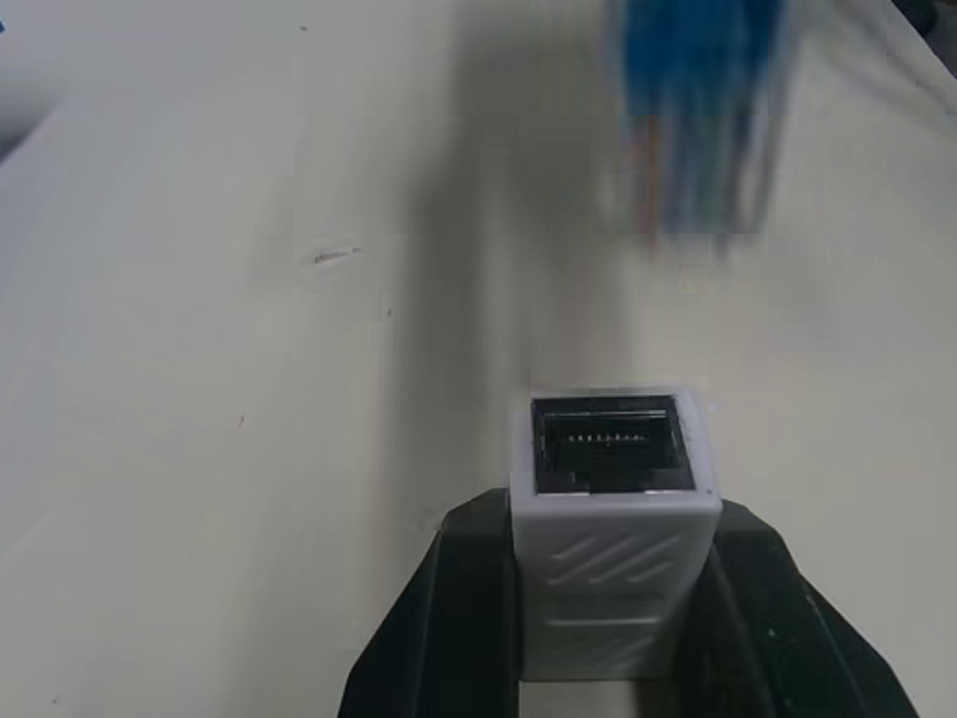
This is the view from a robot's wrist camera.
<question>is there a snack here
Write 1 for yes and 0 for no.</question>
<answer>0</answer>
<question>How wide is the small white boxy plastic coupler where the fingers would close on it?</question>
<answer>Maybe 2.0 cm.</answer>
